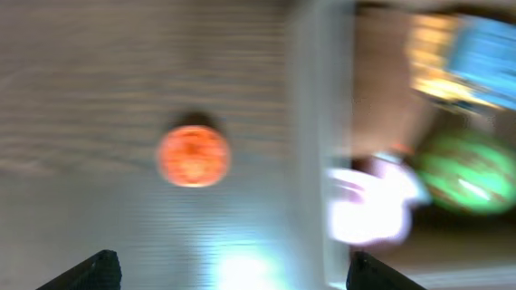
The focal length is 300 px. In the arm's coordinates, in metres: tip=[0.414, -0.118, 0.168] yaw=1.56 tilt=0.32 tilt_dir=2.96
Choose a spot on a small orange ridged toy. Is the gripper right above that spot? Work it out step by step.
Small orange ridged toy: at (193, 151)
Spot straight below the gripper: (216, 177)
Error right in the picture ≈ -0.019 m
Error up in the picture ≈ 0.021 m
Picture right, in the arm's axes = (cos(yaw), sin(yaw)) = (cos(1.56), sin(1.56)) = (0.011, 1.000)
Picture up, in the arm's axes = (-sin(yaw), cos(yaw)) = (-1.000, 0.011)
Move = error right × picture right + error up × picture up = -0.019 × (0.011, 1.000) + 0.021 × (-1.000, 0.011) = (-0.021, -0.019) m
New position = tip + move = (0.414, -0.118) + (-0.021, -0.019) = (0.393, -0.137) m
Distance to move = √((-0.021)² + (-0.019)²) = 0.028 m
Lined up (within 0.02 m)? 0.028 ≥ 0.02, so no
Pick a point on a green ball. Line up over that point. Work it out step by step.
Green ball: at (464, 162)
Spot straight below the gripper: (216, 177)
Error right in the picture ≈ 0.190 m
Error up in the picture ≈ 0.017 m
Picture right, in the arm's axes = (cos(yaw), sin(yaw)) = (cos(1.56), sin(1.56)) = (0.011, 1.000)
Picture up, in the arm's axes = (-sin(yaw), cos(yaw)) = (-1.000, 0.011)
Move = error right × picture right + error up × picture up = 0.190 × (0.011, 1.000) + 0.017 × (-1.000, 0.011) = (-0.015, 0.190) m
New position = tip + move = (0.414, -0.118) + (-0.015, 0.190) = (0.399, 0.072) m
Distance to move = √((-0.015)² + 0.190²) = 0.191 m
Already lined up (within 0.02 m)? 0.191 ≥ 0.02, so no
